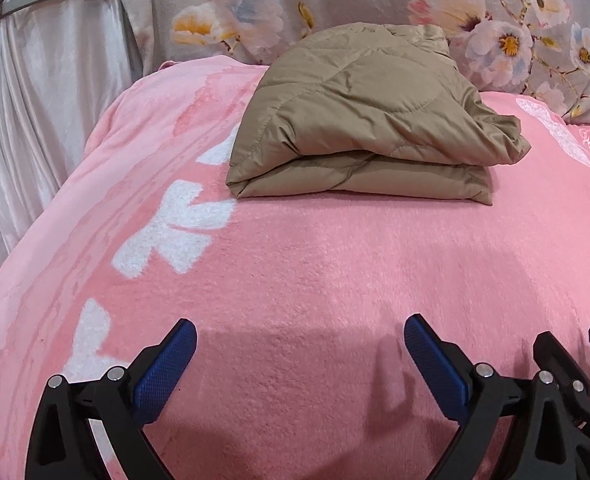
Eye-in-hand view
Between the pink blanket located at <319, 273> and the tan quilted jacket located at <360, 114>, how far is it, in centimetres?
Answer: 10.8 cm
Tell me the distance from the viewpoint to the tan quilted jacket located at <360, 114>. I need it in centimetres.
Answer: 15.3 cm
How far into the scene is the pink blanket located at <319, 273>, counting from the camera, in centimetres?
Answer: 15.2 cm
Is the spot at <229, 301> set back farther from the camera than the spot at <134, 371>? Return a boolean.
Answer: True
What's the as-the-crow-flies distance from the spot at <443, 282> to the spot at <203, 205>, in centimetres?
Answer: 19.7 cm
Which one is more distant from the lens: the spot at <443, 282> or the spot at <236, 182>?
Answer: The spot at <236, 182>
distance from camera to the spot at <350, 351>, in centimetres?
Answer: 11.7 cm
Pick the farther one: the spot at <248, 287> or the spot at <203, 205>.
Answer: The spot at <203, 205>
